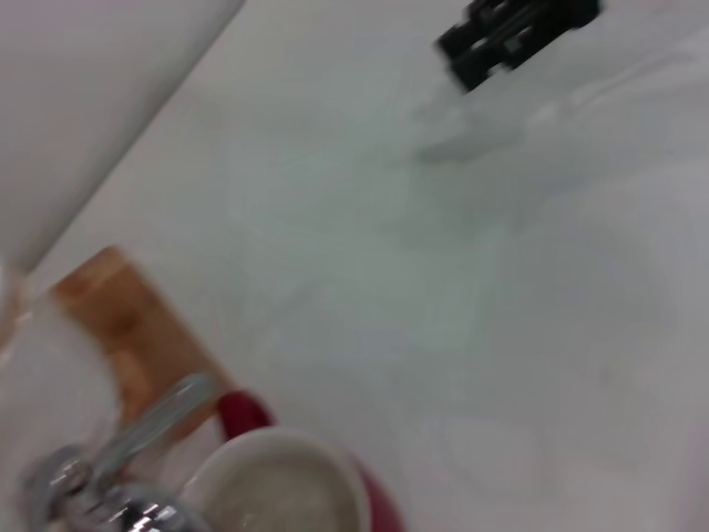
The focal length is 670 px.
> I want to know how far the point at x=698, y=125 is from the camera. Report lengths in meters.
0.393 meters
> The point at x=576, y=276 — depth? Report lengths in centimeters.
35.6 centimeters
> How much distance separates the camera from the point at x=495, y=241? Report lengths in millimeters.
377 millimeters
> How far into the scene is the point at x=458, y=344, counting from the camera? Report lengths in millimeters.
348 millimeters
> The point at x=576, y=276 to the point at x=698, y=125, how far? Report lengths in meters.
0.125 meters
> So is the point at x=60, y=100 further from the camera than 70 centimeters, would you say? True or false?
false
